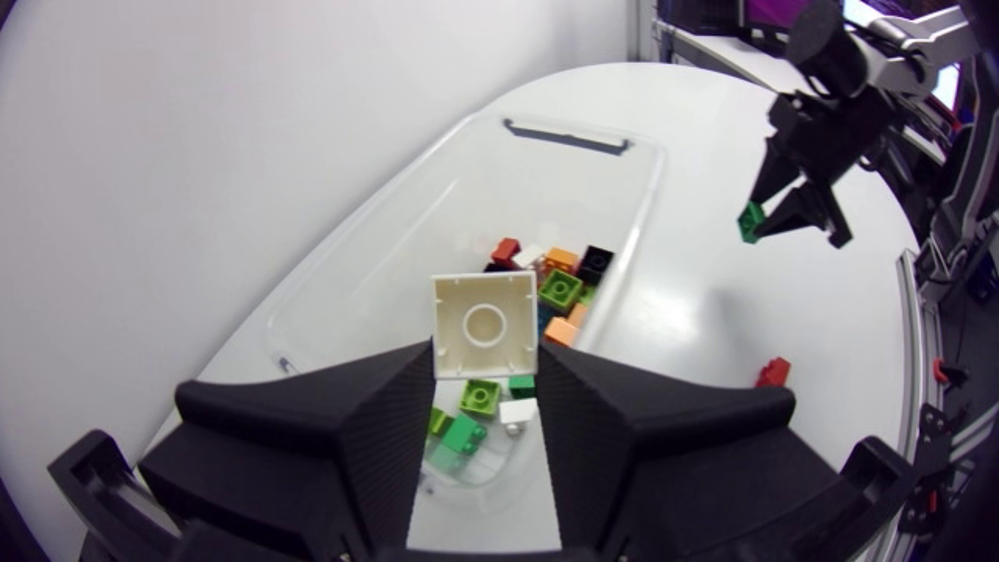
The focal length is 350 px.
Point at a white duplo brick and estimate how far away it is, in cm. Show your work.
Position in the image: (486, 322)
Edges: (483, 274), (486, 377)
Size in pixels = √((486 - 483)² + (377 - 274)²) = 103 px
True size ≈ 3.1 cm
Distance = focal length · true size / size in pixels = 350 · 3.1 / 103 = 10.5 cm
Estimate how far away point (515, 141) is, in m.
0.324
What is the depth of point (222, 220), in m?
0.385
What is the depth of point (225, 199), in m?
0.379
